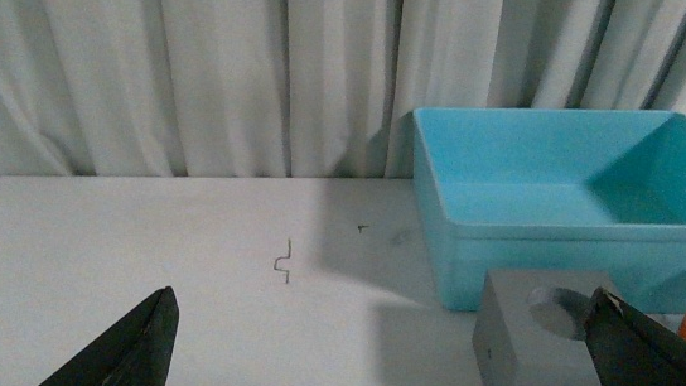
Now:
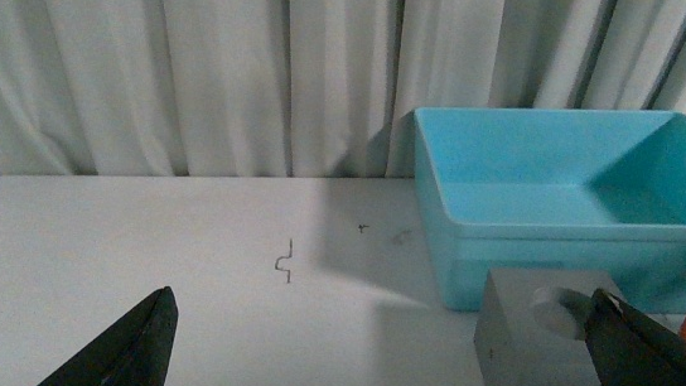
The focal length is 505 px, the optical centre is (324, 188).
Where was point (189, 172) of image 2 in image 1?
[188, 172]
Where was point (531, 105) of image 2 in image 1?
[530, 105]
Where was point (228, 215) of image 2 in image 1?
[227, 215]
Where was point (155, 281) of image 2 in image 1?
[154, 282]
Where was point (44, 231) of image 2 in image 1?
[43, 232]
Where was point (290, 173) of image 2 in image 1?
[289, 173]
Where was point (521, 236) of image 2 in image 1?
[519, 236]
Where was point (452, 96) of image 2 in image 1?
[450, 96]
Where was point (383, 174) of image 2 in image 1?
[382, 174]
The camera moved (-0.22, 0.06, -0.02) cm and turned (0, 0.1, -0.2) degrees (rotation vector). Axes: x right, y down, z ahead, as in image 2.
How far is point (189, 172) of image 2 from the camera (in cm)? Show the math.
Match in image 1: (188, 172)
Lens distortion: small
Corrected for the turn = (188, 172) rotated by (0, -0.1, 0.2) degrees = (187, 172)
Parallax in x = 187 − 189 = -2 px, too small to triangulate
Depth by eye ≈ 65.4 cm
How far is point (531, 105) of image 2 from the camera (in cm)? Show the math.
Match in image 1: (530, 105)
Lens distortion: small
Corrected for the turn = (530, 105) rotated by (0, -0.1, 0.2) degrees = (529, 106)
Parallax in x = 529 − 531 = -2 px, too small to triangulate
Depth by eye ≈ 60.9 cm
